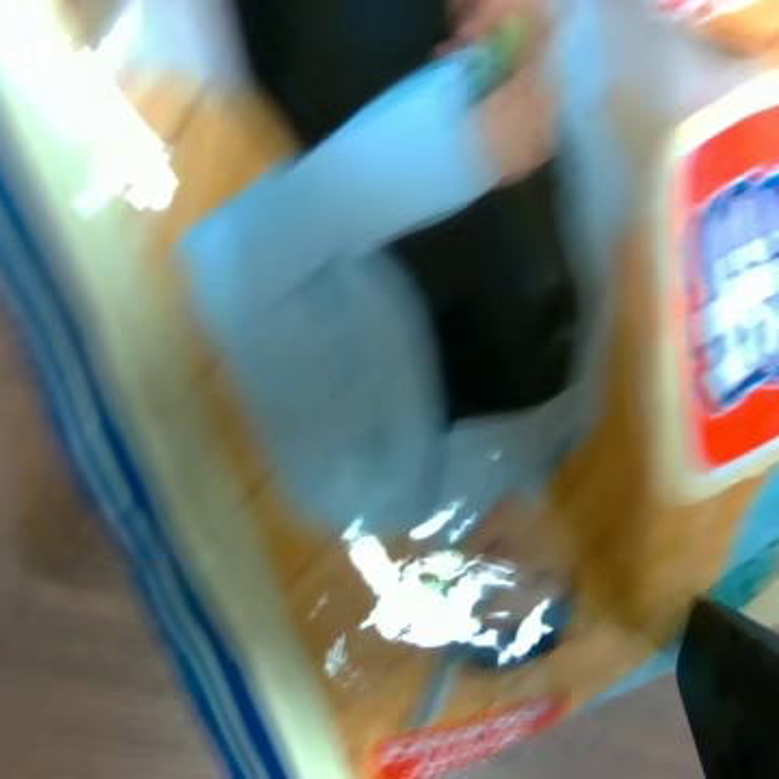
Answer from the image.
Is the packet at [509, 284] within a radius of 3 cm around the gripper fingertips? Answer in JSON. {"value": false}
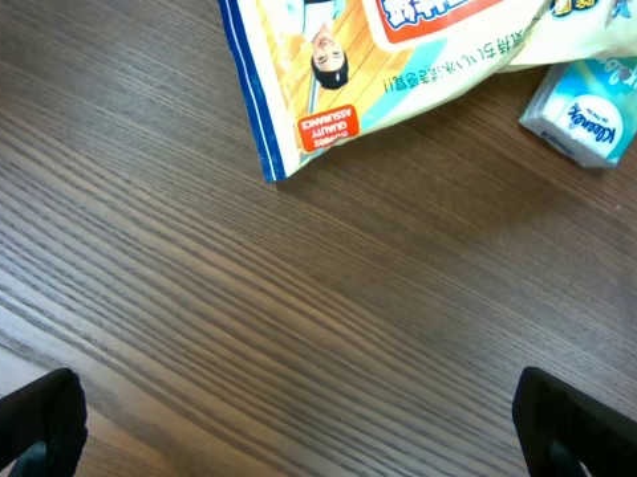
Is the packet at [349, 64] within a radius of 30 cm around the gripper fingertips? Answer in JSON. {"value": true}
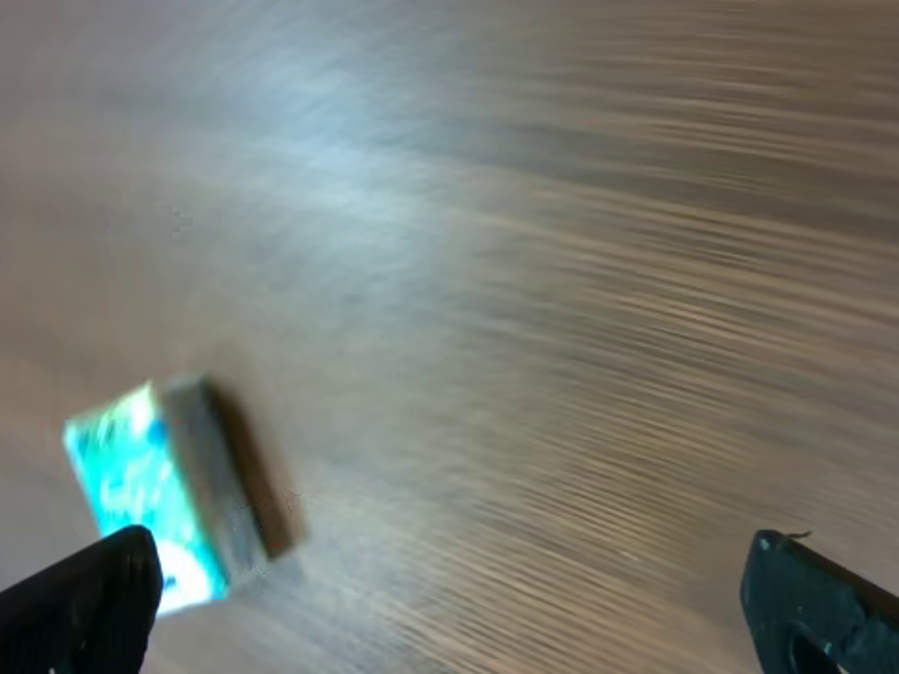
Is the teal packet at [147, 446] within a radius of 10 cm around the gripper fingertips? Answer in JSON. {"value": false}
